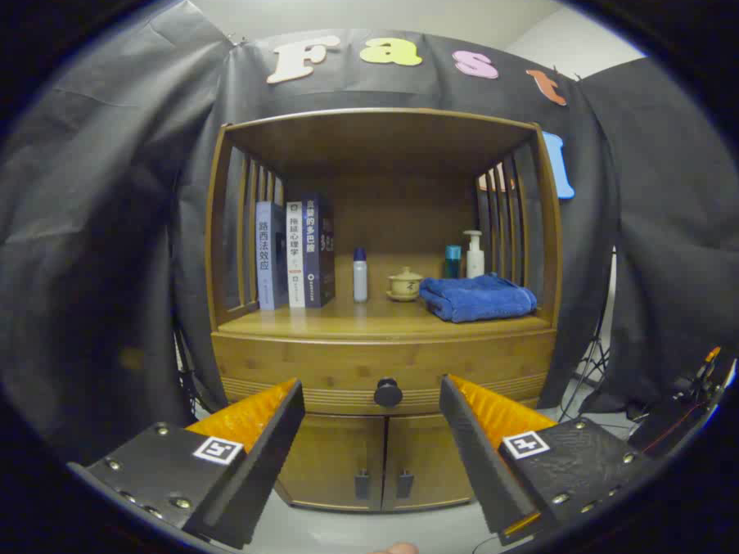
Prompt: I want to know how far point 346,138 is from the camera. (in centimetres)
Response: About 42.5 cm.

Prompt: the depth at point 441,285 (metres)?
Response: About 0.476 m.

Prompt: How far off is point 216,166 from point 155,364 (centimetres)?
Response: About 62.0 cm.

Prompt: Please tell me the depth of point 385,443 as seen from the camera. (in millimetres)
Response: About 365 mm.

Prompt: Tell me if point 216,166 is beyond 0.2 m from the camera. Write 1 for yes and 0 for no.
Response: 1

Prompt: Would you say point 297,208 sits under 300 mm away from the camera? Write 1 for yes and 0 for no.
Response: 0

